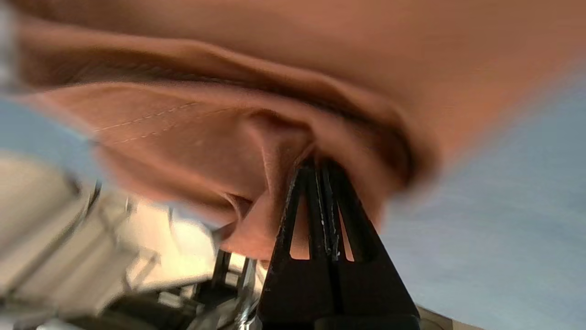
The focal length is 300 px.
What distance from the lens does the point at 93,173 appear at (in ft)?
0.884

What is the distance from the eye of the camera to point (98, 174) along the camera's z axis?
0.877 ft
